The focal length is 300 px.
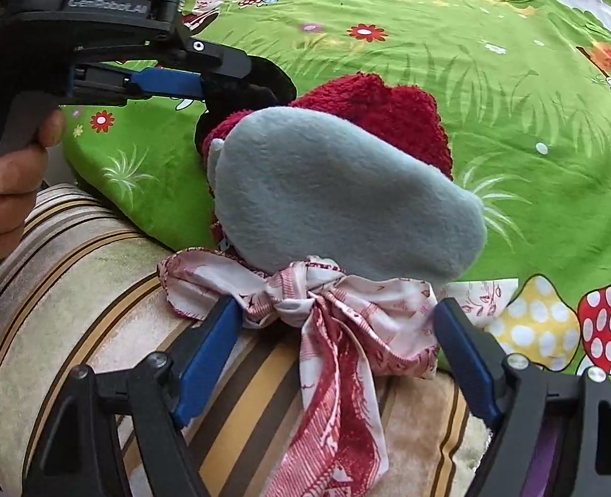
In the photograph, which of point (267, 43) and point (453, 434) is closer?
point (453, 434)

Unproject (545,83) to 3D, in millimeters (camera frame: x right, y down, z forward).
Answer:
(208, -141, 171)

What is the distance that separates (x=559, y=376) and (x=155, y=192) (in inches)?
9.96

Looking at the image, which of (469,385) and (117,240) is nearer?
(469,385)

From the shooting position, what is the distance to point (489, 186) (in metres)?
0.16

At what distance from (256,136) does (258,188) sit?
2.0 centimetres

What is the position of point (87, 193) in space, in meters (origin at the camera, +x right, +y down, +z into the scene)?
(-0.234, -0.050, 0.255)

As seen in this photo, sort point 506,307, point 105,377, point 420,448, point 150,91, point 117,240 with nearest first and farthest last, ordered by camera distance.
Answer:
point 105,377, point 420,448, point 506,307, point 150,91, point 117,240

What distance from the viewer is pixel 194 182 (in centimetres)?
20.2

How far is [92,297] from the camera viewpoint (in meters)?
0.14

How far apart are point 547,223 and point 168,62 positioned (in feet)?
0.77

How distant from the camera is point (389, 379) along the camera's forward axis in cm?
12.1

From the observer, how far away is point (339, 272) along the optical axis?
11.5cm

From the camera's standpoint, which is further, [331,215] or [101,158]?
[101,158]

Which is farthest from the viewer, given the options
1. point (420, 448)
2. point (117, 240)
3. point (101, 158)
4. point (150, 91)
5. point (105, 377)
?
point (101, 158)

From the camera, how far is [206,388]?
0.278ft

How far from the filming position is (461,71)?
19.0 centimetres

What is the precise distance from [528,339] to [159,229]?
240 millimetres

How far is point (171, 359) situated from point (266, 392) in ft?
0.15

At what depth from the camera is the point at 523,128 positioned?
6.37 inches

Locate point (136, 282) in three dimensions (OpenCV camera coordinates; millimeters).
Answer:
(-96, 21, 152)

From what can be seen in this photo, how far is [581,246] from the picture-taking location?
0.13 metres

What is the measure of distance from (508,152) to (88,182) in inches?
14.73
